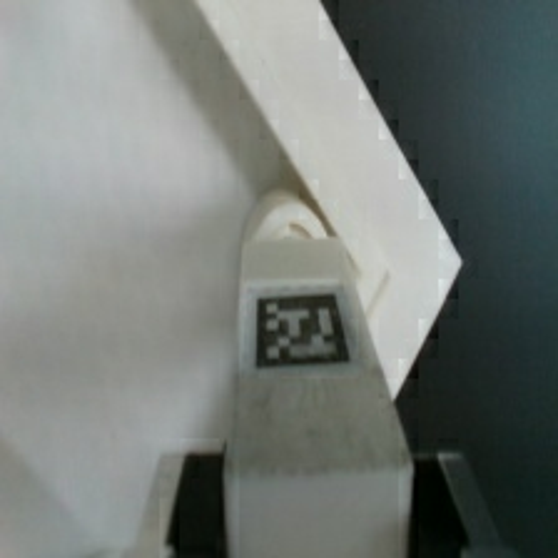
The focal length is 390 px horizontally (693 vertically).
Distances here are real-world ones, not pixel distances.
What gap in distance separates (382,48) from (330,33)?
0.043 m

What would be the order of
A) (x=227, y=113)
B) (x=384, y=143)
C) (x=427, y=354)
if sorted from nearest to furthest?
1. (x=384, y=143)
2. (x=227, y=113)
3. (x=427, y=354)

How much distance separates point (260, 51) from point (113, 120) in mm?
62

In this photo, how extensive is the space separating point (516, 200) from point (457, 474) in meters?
0.130

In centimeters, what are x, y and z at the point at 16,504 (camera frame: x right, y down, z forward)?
(-11.2, 5.4, 16.5)

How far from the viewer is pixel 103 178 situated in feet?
0.503

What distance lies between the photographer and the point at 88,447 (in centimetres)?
16.6

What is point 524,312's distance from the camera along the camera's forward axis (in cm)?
18.6

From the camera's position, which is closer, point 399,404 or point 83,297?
point 83,297

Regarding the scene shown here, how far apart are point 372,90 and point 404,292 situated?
5.1 centimetres

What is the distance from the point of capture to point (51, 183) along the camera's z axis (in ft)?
0.496

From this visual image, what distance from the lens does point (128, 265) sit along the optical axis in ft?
0.522

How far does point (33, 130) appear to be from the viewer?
0.484 feet

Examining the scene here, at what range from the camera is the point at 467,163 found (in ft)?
0.568

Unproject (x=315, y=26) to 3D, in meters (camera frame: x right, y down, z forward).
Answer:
(0.010, -0.045, 0.128)

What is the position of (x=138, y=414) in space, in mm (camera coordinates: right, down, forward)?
(-61, 33, 167)

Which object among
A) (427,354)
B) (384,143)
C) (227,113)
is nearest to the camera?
(384,143)

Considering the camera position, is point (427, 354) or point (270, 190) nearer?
point (270, 190)

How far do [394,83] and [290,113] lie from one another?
0.188ft

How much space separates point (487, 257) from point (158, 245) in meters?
0.145

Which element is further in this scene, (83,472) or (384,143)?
(83,472)

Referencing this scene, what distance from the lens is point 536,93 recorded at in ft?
0.566

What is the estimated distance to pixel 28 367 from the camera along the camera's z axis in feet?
0.521
